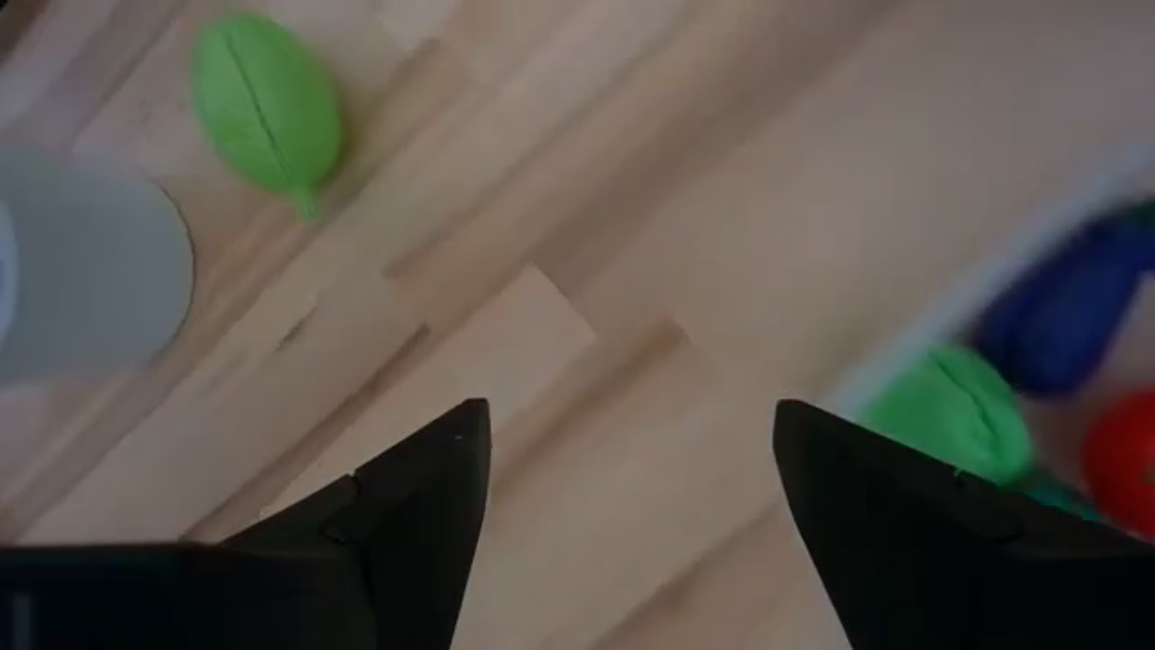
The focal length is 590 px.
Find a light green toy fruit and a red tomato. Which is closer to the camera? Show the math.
Light green toy fruit: at (262, 89), depth ≈ 20.4 cm
Red tomato: at (1121, 439), depth ≈ 18.1 cm
Compare the depths: 18.1 < 20.4
Closer: red tomato
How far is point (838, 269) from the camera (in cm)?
22.0
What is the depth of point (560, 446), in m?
0.24
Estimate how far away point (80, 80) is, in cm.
26.0
